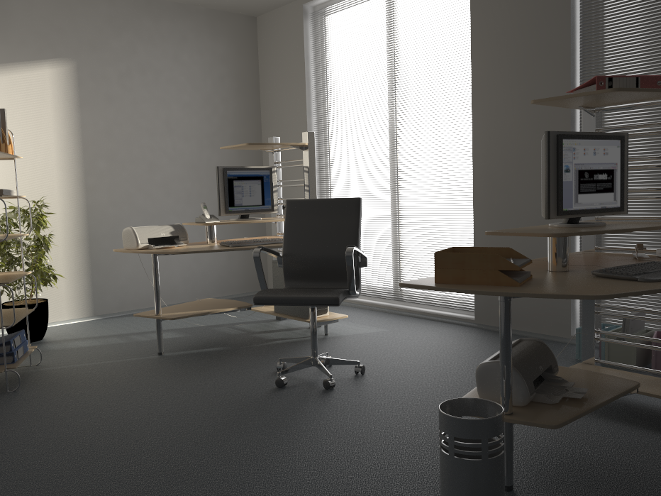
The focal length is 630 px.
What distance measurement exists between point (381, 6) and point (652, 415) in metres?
4.01

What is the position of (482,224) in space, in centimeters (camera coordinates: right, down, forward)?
(116, -18, 477)

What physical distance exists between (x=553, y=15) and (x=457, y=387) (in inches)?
101

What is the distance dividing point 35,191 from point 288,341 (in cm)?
263

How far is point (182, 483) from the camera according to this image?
94.0 inches

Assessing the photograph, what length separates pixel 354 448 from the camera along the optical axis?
266 centimetres

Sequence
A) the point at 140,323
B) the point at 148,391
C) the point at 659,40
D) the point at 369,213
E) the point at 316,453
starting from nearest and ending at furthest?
the point at 316,453
the point at 148,391
the point at 659,40
the point at 140,323
the point at 369,213

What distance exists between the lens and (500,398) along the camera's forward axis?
2224 millimetres

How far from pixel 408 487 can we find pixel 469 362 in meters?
1.71

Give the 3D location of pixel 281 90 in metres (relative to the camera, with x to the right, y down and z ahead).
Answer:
(-0.51, -1.64, 6.55)

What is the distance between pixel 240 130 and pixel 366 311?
8.03 feet

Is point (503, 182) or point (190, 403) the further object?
point (503, 182)

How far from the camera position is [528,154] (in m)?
4.43

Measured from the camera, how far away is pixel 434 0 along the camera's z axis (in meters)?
5.02

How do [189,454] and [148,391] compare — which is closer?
[189,454]

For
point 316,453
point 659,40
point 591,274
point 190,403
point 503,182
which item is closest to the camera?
point 591,274

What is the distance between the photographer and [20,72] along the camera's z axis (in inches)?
208

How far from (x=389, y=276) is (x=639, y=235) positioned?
2359 mm

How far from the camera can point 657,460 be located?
2.44 m

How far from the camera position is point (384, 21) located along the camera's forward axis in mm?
5477

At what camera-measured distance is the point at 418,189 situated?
532 cm

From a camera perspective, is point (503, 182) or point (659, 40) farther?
point (503, 182)

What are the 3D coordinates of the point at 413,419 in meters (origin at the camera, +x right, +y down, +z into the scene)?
(0.39, 0.81, 2.97)
